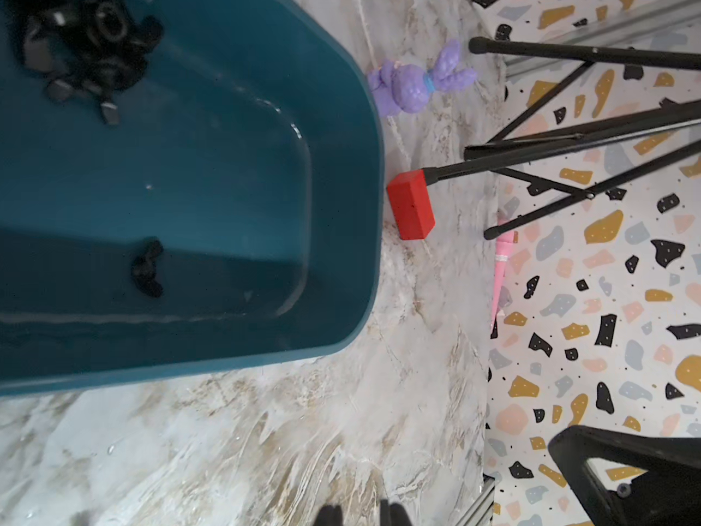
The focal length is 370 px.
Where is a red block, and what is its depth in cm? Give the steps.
Pixel: (408, 190)
Endpoints: (403, 173), (419, 239)
Span in the image = √((419 − 403)² + (239 − 173)²) = 68 px
Real span ≈ 6.2 cm
Depth = focal length × real span ÷ span in the image = 370 × 6.2 ÷ 68 = 33.7 cm
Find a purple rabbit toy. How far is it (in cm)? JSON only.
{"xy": [405, 86], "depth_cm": 29.8}
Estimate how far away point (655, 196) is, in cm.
55.8
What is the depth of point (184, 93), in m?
0.196
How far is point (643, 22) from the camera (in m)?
0.538
